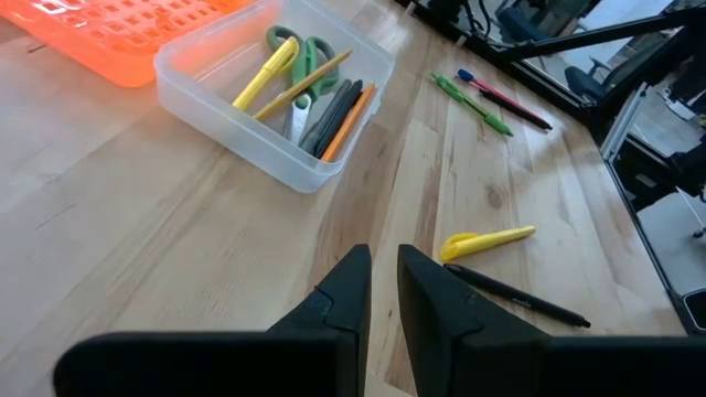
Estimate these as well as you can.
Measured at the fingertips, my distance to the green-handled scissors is 26.8 cm.
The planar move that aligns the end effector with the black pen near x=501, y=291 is 10.3 cm to the right and 10.5 cm down.
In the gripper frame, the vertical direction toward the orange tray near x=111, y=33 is up.
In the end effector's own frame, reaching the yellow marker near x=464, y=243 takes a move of 7.7 cm to the right, 7.3 cm down and 16.0 cm forward.
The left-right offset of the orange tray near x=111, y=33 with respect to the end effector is 18.4 cm to the left.
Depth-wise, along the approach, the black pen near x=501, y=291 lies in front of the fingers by 14.1 cm.
